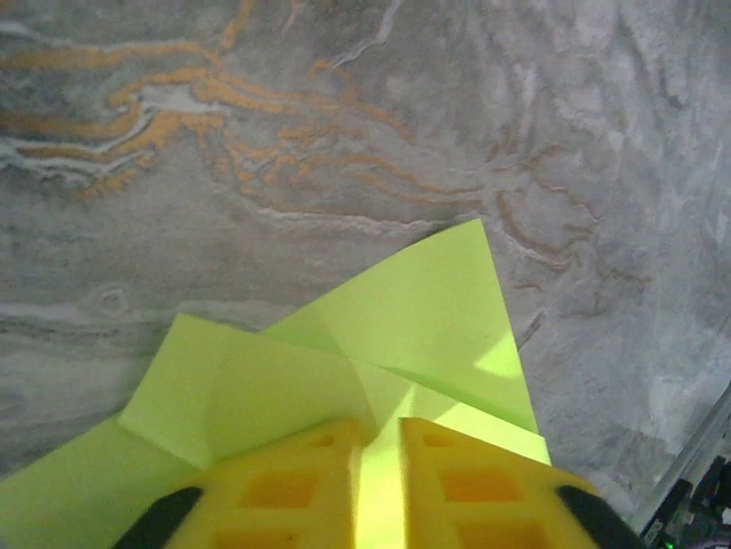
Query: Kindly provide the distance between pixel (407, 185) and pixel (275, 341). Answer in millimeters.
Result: Approximately 40 millimeters
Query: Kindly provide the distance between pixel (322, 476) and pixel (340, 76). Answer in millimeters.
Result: Approximately 63 millimeters
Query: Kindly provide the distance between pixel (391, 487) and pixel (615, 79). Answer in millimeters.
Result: Approximately 137 millimeters
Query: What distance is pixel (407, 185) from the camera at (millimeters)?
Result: Approximately 89 millimeters
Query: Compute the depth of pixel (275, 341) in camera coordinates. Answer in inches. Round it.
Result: Approximately 3 inches
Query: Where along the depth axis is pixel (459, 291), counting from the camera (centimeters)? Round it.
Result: Approximately 10 centimeters
